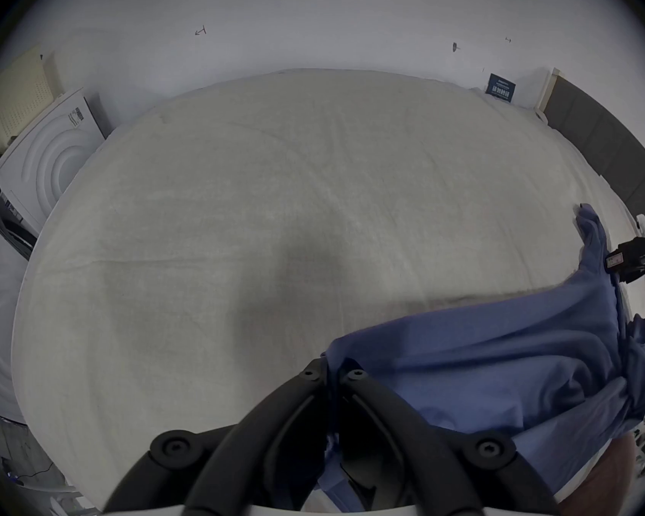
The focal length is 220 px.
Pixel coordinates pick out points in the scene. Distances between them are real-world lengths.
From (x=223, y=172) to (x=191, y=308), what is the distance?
16.7 cm

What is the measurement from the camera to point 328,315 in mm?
150

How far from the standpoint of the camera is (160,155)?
28.3 centimetres

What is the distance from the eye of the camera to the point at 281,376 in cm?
13.0

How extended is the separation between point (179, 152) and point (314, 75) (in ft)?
1.631

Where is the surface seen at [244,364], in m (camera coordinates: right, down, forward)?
(-0.055, 0.074, 0.134)

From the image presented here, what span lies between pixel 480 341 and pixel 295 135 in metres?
0.316

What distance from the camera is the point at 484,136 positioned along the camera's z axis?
0.307 meters

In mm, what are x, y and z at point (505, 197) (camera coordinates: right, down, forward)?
(240, -82, 214)

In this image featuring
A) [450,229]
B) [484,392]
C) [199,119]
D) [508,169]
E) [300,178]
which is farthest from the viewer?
[199,119]

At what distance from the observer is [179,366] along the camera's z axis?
0.131 m

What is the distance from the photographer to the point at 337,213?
0.643 feet

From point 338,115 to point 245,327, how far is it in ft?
1.118

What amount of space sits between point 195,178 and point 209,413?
256mm

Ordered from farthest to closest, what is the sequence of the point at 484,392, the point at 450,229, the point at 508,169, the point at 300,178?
the point at 508,169 > the point at 300,178 > the point at 450,229 > the point at 484,392

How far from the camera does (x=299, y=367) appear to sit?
133 mm

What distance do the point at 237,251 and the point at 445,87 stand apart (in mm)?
842

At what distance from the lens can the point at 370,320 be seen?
0.147 meters

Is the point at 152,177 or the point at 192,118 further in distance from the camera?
the point at 192,118

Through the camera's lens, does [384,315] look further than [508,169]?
No

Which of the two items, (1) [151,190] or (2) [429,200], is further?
(1) [151,190]

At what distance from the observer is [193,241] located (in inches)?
7.33

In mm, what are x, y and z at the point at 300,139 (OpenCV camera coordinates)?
(-30, -161, 266)
